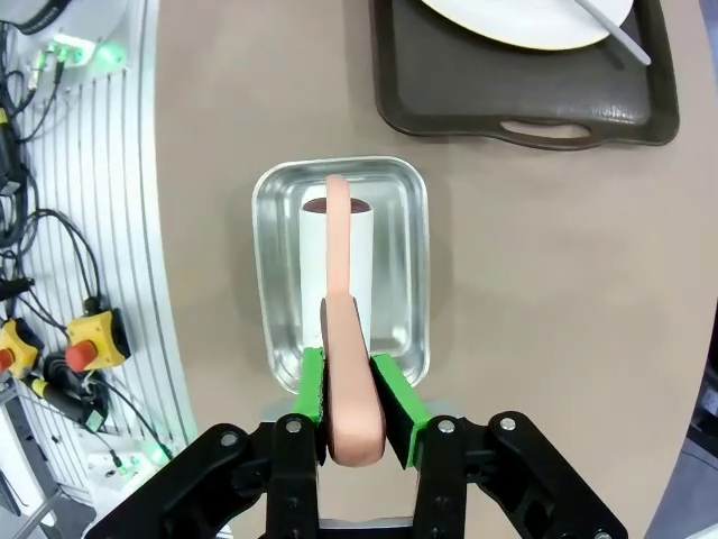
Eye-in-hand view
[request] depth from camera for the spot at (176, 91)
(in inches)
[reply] 12.9 in
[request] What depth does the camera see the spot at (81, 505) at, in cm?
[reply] 64.9 cm
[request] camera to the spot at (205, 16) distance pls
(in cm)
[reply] 31.2 cm
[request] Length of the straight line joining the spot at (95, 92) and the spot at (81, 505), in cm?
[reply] 83.8 cm
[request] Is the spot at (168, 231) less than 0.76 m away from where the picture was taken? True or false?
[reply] true
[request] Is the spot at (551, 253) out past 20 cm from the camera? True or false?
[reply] true
